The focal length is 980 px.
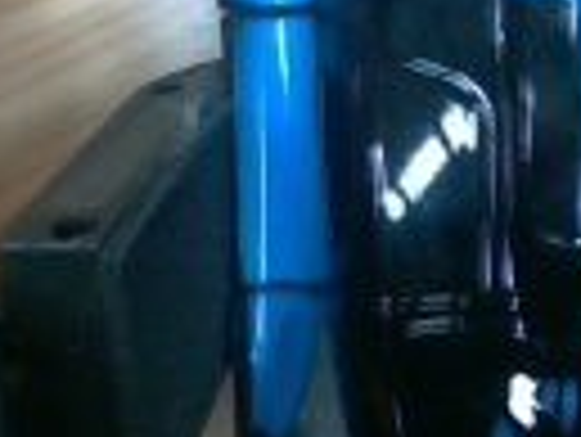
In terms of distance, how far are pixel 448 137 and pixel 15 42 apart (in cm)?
6.4

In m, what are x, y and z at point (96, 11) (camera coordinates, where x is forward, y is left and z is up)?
(0.121, 0.023, 0.025)

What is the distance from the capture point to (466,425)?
8.1cm

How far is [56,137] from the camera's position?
0.401 feet

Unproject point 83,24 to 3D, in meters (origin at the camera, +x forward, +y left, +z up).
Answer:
(0.121, 0.024, 0.023)

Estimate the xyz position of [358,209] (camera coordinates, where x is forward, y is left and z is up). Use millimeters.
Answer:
(84, -6, 1)

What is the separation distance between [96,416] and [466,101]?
3.6 cm

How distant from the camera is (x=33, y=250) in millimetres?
70

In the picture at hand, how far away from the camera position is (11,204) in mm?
124

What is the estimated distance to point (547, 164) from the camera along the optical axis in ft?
0.25

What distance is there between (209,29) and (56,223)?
0.05 meters

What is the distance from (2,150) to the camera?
0.406 ft

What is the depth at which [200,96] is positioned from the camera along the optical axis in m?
0.09

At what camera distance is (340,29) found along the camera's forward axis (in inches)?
3.35

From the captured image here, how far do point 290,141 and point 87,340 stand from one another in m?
0.03

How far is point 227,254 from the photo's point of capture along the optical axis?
0.09m
